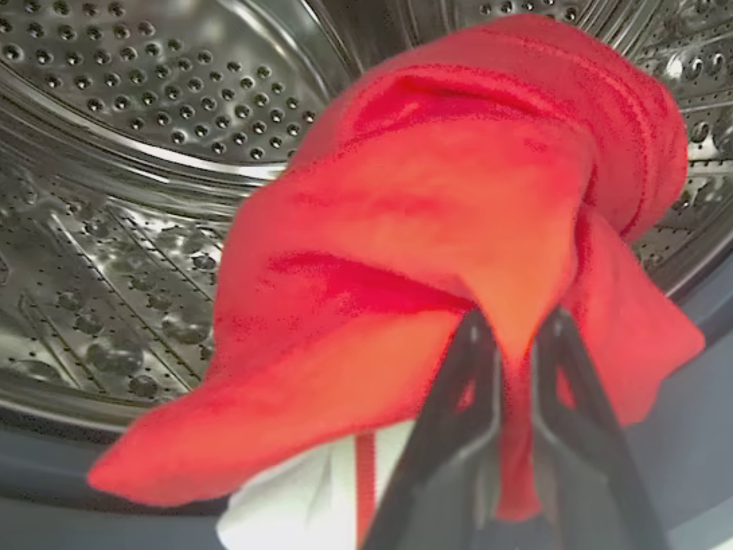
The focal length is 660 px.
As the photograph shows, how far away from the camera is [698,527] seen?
192 mm

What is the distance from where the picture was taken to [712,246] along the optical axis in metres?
0.254

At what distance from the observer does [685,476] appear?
0.204m

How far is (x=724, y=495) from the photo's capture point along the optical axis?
7.46 inches
